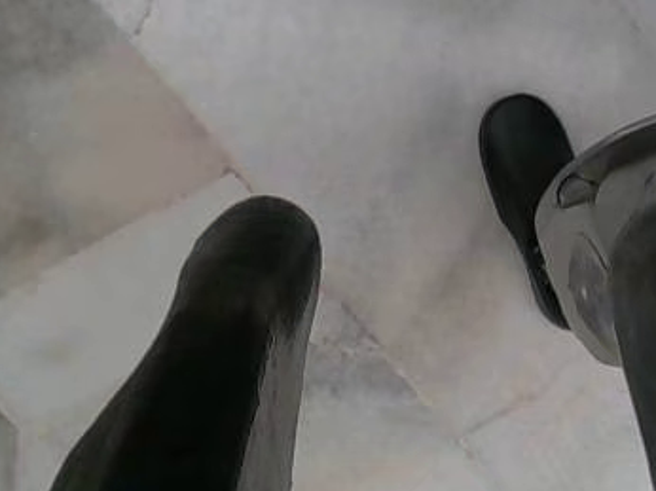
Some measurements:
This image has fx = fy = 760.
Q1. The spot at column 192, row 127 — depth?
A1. 0.61m

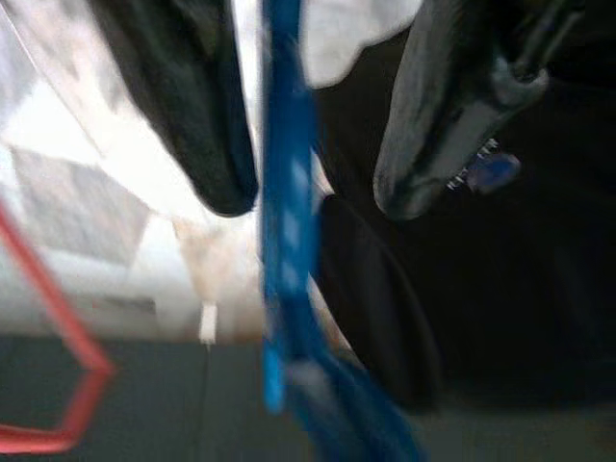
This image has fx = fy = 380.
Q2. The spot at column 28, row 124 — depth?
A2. 0.78m

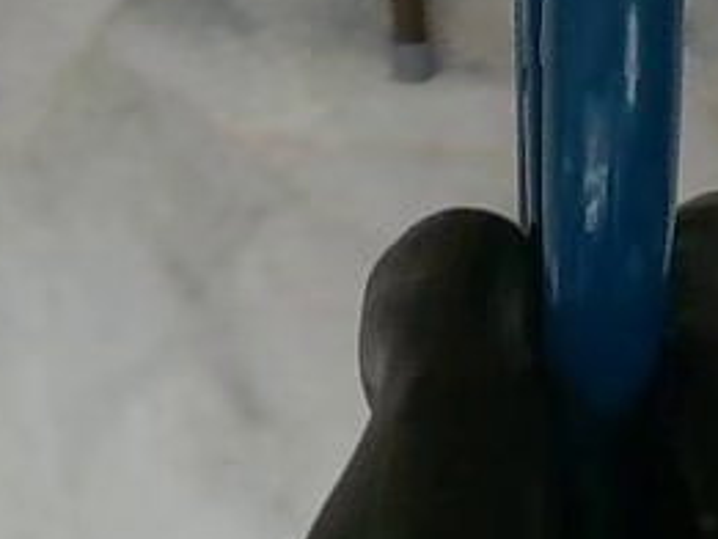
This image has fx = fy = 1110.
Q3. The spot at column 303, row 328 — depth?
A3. 0.64m

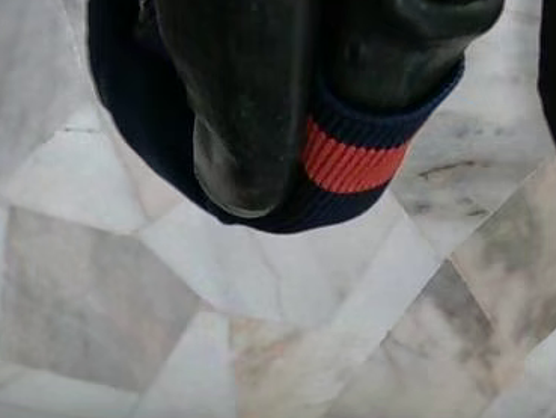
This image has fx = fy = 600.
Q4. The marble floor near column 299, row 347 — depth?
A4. 0.97m

